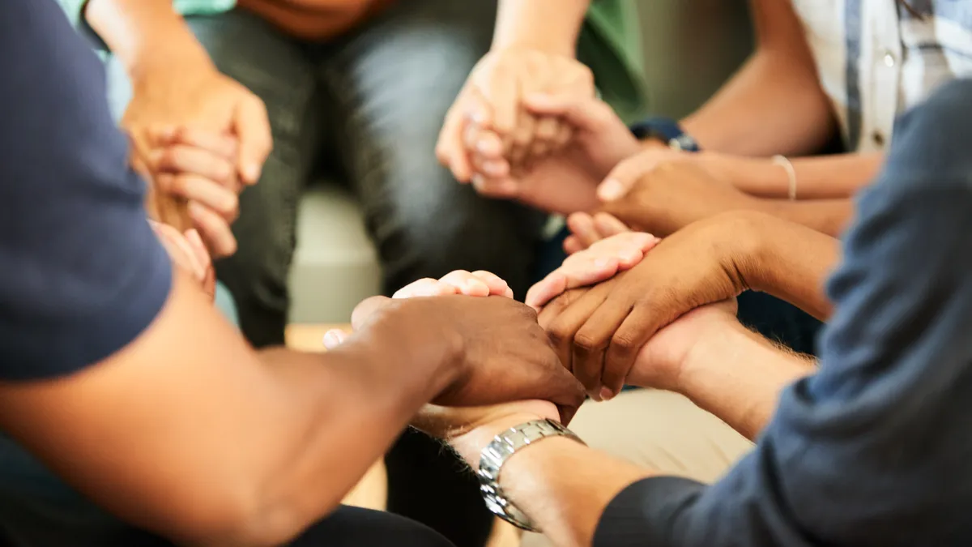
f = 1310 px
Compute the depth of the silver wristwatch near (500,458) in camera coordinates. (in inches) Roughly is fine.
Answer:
31
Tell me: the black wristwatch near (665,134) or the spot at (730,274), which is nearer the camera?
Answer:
spot at (730,274)
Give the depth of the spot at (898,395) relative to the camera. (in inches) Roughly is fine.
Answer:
23
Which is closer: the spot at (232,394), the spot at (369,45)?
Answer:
spot at (232,394)
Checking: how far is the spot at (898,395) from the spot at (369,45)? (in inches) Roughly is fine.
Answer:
27
